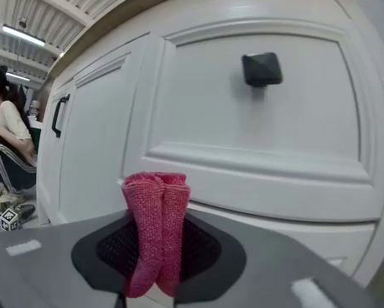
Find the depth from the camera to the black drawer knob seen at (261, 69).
Around 87 millimetres.
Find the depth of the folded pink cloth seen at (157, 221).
Around 76 millimetres.
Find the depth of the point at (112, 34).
Around 181 millimetres.
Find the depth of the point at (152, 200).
Around 76 millimetres.
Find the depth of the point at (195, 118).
Around 120 millimetres.
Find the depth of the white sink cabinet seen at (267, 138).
Around 101 millimetres.
